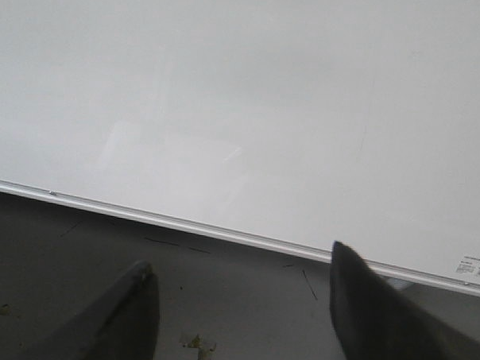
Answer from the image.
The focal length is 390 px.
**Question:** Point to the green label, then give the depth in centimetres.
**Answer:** This image doesn't seem to have a green label in it.

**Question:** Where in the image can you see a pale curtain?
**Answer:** I'd need a view that shows the pale curtain, and this one doesn't.

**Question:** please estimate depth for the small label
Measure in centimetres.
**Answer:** The distance between the lens and the small label is 45.1 cm.

